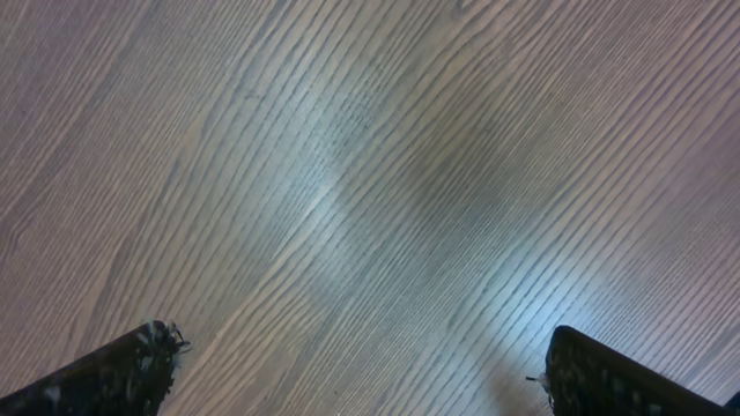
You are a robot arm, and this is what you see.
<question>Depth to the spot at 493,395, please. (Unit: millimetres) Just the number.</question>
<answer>359</answer>
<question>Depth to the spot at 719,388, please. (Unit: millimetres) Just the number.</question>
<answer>352</answer>
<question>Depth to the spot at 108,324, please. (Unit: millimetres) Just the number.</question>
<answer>357</answer>
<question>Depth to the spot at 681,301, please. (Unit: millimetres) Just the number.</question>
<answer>339</answer>
